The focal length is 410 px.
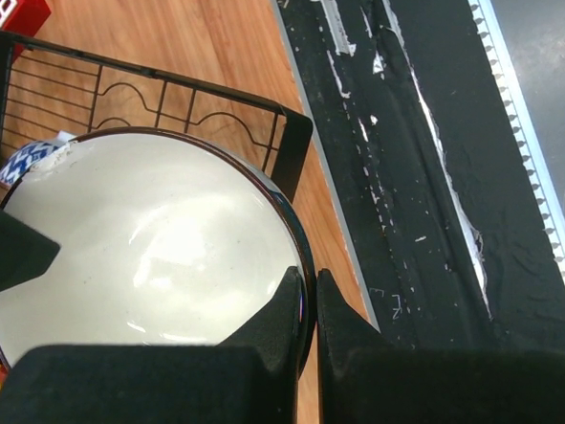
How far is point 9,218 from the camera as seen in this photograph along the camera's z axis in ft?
0.439

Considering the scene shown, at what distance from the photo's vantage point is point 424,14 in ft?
1.034

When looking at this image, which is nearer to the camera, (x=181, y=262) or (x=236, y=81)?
(x=181, y=262)

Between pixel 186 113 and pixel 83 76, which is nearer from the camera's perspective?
pixel 186 113

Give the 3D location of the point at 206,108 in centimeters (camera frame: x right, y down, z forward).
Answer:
(-7.0, -9.5, 39.0)

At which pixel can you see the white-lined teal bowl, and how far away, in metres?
(147, 247), 0.168 metres

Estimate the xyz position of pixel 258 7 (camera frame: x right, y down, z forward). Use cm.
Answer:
(-2.1, -18.8, 38.4)

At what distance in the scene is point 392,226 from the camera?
338 mm

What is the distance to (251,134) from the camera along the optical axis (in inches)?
14.56

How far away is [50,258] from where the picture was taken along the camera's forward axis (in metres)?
0.149

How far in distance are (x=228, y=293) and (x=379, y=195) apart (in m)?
0.209

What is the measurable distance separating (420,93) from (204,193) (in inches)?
9.14

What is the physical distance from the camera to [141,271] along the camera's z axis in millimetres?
170

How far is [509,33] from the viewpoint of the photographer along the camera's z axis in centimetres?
29.0

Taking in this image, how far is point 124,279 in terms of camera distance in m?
0.170

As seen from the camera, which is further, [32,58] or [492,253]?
[32,58]

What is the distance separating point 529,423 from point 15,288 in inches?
6.67

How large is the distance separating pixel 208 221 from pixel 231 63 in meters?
0.281
